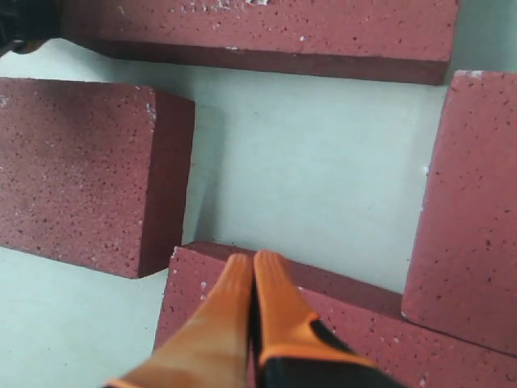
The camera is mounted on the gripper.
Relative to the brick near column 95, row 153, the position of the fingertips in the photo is lower.
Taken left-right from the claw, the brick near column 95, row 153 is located 3.9 inches to the left.
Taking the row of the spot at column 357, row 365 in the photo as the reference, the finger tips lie above it.
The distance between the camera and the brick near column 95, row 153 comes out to 10.0 inches.
